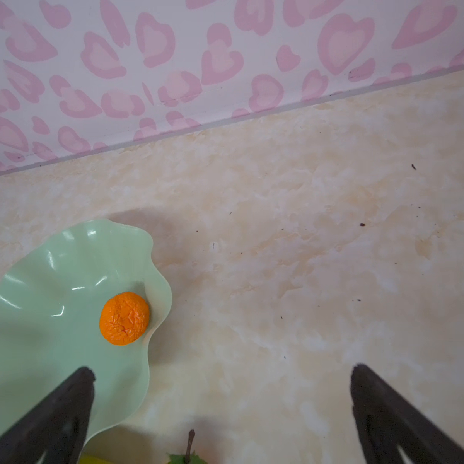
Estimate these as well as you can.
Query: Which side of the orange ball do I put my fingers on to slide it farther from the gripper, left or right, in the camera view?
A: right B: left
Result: A
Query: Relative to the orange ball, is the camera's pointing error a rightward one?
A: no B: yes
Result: B
